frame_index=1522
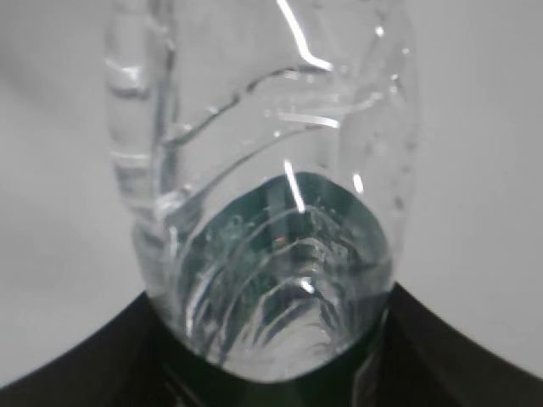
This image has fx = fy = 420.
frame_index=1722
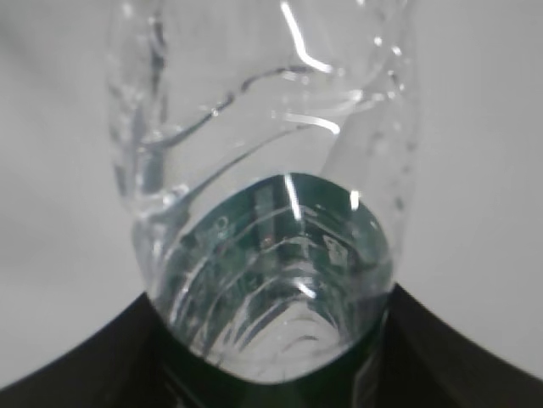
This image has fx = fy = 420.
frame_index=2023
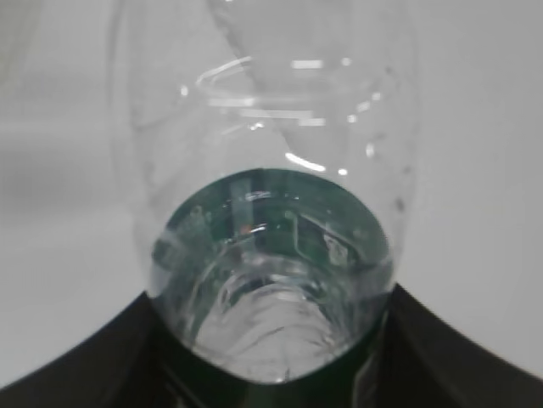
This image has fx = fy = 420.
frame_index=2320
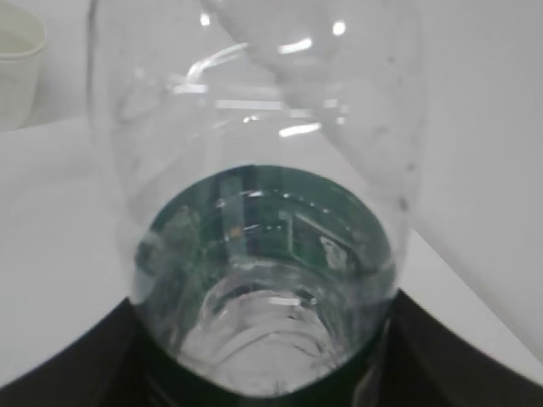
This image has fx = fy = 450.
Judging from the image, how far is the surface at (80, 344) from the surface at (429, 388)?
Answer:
59 mm
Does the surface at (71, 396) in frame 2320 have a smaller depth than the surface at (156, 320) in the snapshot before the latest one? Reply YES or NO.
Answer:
YES
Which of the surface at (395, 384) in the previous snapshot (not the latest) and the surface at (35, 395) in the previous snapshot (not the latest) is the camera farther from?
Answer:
the surface at (395, 384) in the previous snapshot (not the latest)
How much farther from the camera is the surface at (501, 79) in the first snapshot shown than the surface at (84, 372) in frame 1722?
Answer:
243 mm
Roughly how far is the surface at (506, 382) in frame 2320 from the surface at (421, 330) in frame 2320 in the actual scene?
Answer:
18 mm
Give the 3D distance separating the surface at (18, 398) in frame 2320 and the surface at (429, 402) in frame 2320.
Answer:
60 mm
